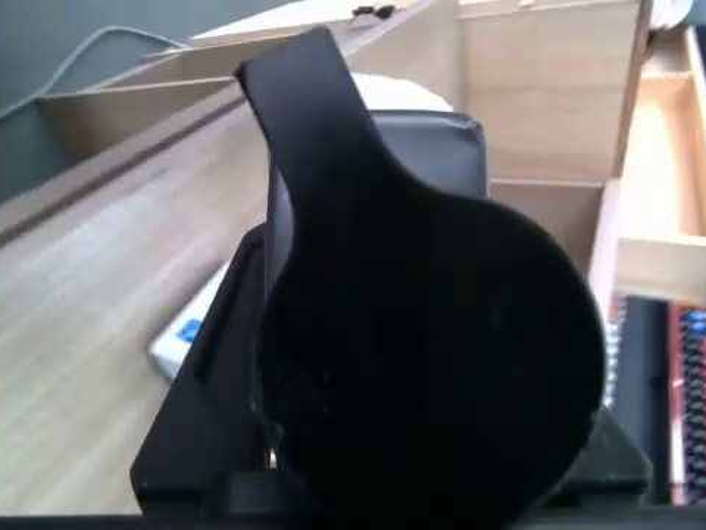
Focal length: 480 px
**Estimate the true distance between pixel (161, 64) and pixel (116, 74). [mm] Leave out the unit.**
88

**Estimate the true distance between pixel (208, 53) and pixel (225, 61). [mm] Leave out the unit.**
45

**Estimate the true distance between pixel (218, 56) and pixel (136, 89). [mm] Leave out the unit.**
238

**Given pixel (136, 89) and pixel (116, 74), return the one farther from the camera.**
pixel (116, 74)

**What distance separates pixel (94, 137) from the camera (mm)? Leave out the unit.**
819

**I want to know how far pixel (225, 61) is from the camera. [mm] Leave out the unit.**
908

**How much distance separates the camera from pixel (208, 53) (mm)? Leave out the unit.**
918

